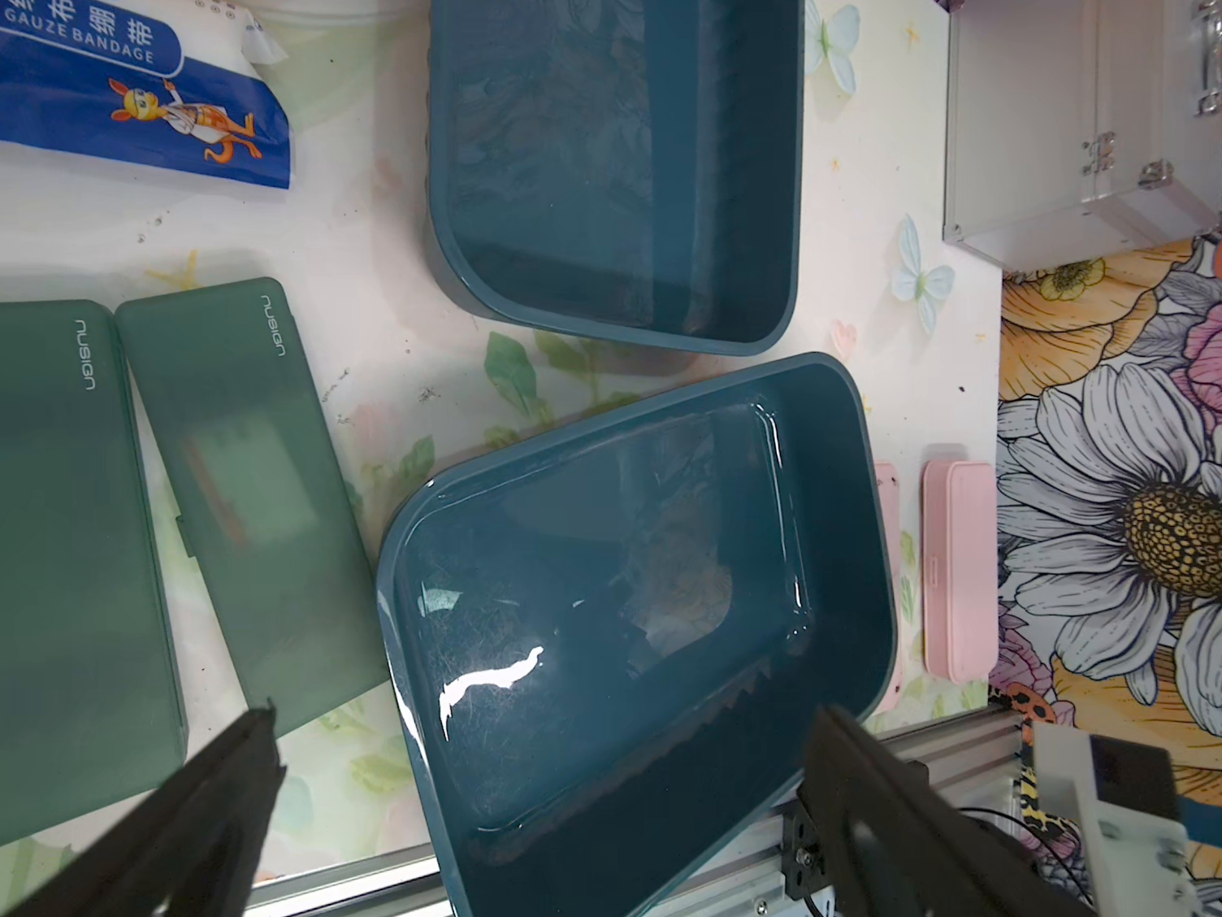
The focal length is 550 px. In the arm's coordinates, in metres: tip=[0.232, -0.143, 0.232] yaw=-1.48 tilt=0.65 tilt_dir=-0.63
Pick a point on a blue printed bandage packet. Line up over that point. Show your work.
Blue printed bandage packet: pixel (75, 56)
Where the gripper would land: (366, 542)
Gap right in the image ≈ -0.112 m
Gap up in the image ≈ 0.192 m
Image right, in the arm's axes = (cos(yaw), sin(yaw)) = (cos(-1.48), sin(-1.48)) = (0.091, -0.996)
Image up, in the arm's axes = (-sin(yaw), cos(yaw)) = (0.996, 0.091)
Move = gap right × image right + gap up × image up = -0.112 × (0.091, -0.996) + 0.192 × (0.996, 0.091) = (0.181, 0.129) m
New position = tip + move = (0.232, -0.143) + (0.181, 0.129) = (0.413, -0.014) m
Length of the move = √(0.181² + 0.129²) = 0.222 m
Already lined up (within 0.02 m)? 0.222 ≥ 0.02, so no
